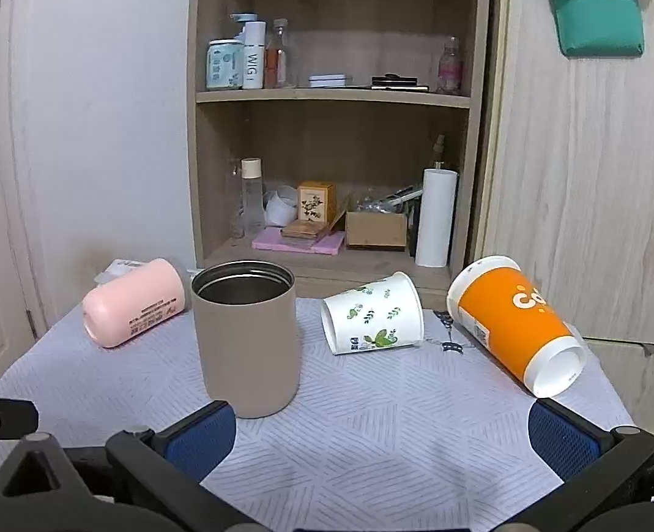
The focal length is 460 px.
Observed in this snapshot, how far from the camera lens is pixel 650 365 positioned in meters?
0.684

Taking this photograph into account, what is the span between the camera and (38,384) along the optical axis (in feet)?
1.185

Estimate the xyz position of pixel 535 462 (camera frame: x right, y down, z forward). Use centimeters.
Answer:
(15.1, 14.4, 28.8)

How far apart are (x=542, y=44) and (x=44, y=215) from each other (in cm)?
149.8

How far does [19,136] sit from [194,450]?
1.574 meters

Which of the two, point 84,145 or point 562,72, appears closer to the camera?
point 562,72

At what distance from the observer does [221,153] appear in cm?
88.5

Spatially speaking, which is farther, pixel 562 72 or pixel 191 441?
pixel 562 72

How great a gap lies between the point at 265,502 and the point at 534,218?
1.860 ft

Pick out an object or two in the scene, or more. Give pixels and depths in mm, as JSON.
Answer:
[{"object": "white leaf-print paper cup", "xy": [373, 321], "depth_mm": 404}, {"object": "orange paper cup", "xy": [513, 332], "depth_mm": 373}]

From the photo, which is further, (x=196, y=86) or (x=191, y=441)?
(x=196, y=86)

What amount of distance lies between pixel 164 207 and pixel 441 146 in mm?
775

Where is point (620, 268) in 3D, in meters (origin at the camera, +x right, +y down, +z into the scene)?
(0.474, -0.004, 0.634)

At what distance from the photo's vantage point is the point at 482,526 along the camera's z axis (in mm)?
240

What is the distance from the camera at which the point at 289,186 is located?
3.453ft

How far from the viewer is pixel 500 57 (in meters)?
0.577

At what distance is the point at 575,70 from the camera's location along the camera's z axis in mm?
545

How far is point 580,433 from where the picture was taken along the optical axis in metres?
0.092
